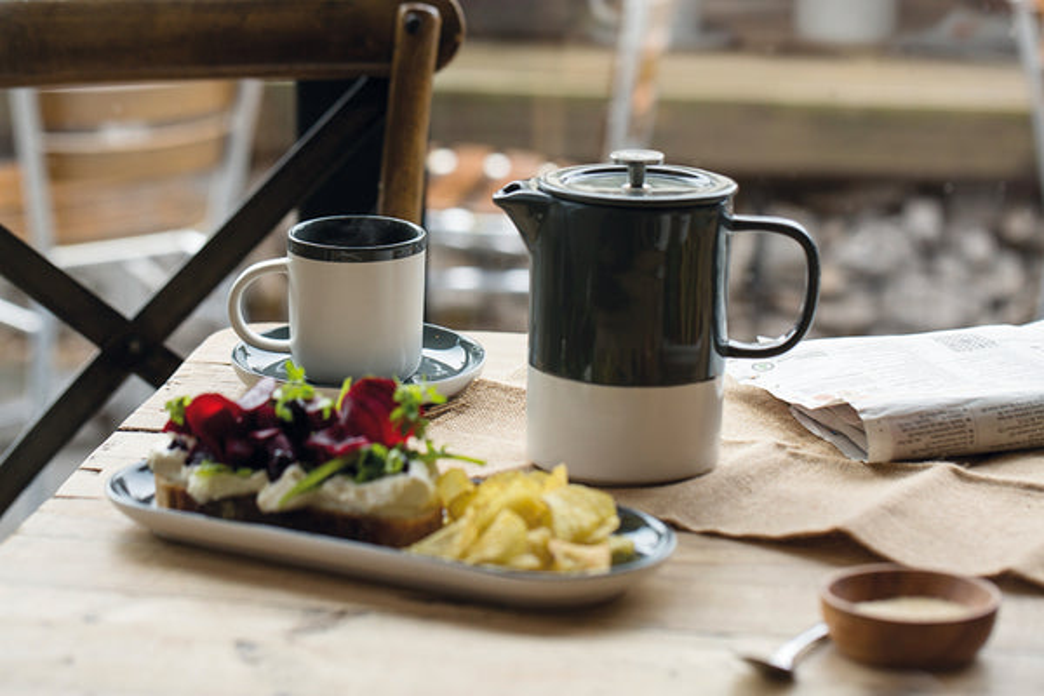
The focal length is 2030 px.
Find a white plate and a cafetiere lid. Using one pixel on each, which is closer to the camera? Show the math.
White plate: at (394, 562), depth ≈ 99.3 cm
Cafetiere lid: at (637, 181), depth ≈ 109.8 cm
Depths: 99.3 < 109.8
Closer to the camera: white plate
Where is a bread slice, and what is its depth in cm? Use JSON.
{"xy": [305, 519], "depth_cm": 102.5}
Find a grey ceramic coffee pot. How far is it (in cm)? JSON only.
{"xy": [632, 314], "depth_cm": 109.0}
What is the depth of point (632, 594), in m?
1.003
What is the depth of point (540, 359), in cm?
112.8
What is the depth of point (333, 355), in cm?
121.8
